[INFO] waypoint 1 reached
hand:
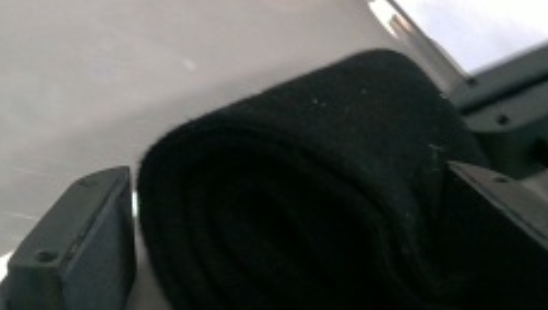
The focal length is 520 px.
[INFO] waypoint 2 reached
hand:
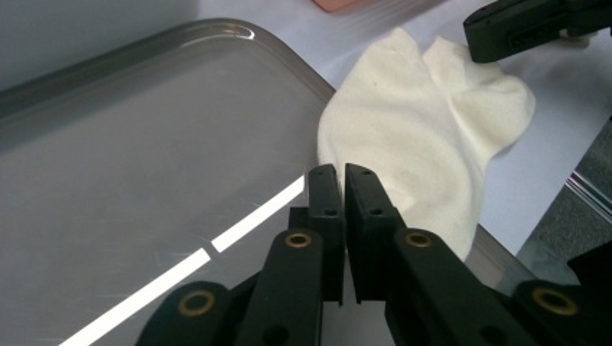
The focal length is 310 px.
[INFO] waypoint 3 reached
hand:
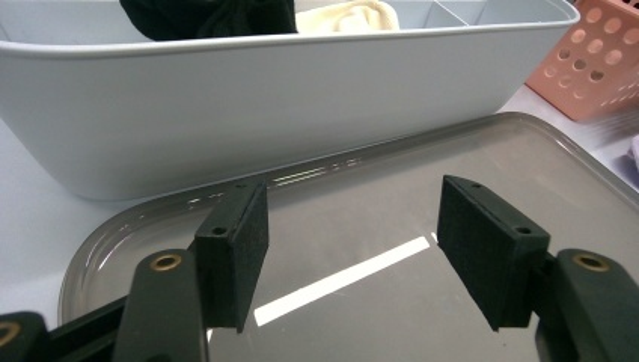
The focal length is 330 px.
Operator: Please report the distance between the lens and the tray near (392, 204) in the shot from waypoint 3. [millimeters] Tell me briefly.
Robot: 172 millimeters from the camera.
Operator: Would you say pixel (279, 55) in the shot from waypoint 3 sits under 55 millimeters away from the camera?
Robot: No.
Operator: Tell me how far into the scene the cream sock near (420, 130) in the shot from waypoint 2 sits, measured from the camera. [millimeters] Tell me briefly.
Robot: Around 119 millimeters.
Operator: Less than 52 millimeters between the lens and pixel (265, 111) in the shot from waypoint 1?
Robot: No.
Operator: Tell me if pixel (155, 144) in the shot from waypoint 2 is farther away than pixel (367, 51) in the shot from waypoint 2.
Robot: No.
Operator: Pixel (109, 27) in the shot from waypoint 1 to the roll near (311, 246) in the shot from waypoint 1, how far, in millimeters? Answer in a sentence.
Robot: They're about 91 millimeters apart.
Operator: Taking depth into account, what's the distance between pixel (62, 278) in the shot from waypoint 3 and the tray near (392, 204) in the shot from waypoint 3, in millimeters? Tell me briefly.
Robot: Close to 146 millimeters.
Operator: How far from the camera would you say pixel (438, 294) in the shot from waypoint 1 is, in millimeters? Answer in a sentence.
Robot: The depth is 81 millimeters.
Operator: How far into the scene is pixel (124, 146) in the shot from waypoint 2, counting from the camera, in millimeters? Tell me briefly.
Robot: Looks like 120 millimeters.
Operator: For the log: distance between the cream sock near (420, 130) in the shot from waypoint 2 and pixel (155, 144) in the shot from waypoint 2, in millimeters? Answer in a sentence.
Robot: That's roughly 104 millimeters.
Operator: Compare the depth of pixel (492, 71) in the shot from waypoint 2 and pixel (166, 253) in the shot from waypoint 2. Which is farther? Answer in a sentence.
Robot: Pixel (492, 71) in the shot from waypoint 2 is deeper.
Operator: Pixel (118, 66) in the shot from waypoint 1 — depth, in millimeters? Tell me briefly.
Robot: 134 millimeters, roughly.
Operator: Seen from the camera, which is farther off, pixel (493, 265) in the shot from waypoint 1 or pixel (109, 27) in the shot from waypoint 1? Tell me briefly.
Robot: Pixel (109, 27) in the shot from waypoint 1, by depth.
